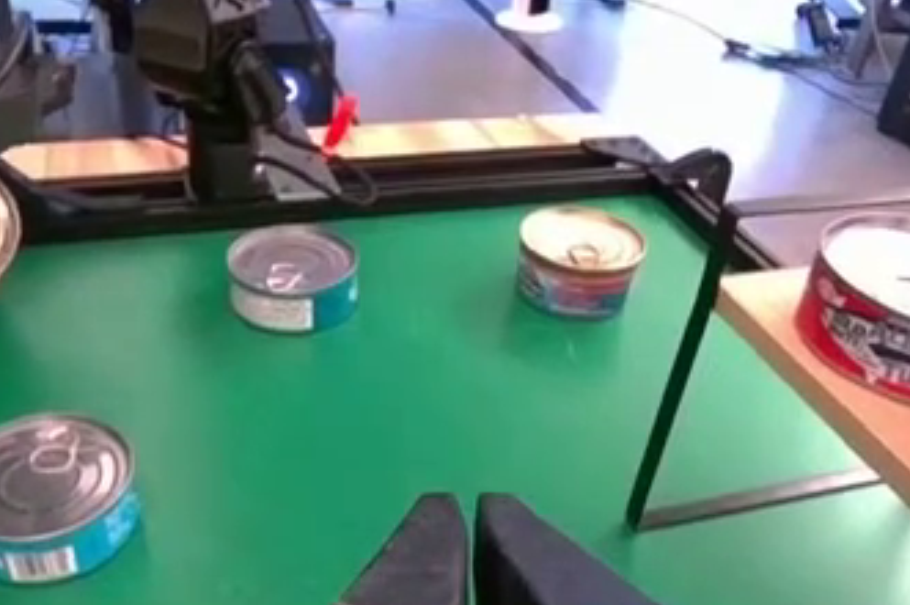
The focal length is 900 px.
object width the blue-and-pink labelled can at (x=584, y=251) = 7.5cm
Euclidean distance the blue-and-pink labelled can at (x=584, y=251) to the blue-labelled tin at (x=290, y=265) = 19.5cm
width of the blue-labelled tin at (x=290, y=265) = 7.8cm
